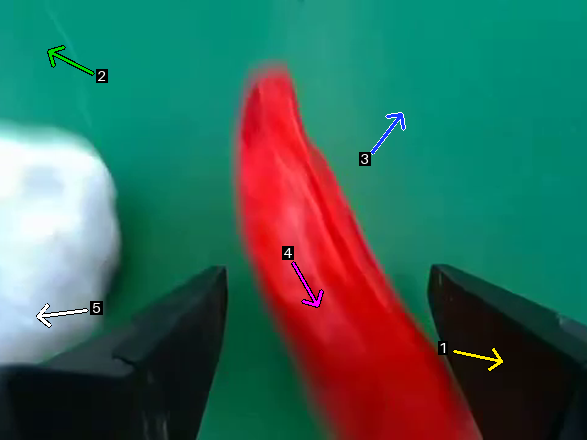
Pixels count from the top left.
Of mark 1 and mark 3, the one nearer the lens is mark 1.
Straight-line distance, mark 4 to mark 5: sixty-seven millimetres.
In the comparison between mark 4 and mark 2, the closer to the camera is mark 4.
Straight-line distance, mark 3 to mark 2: one hundred twenty-four millimetres.
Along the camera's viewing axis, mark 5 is eighty-six millimetres out.
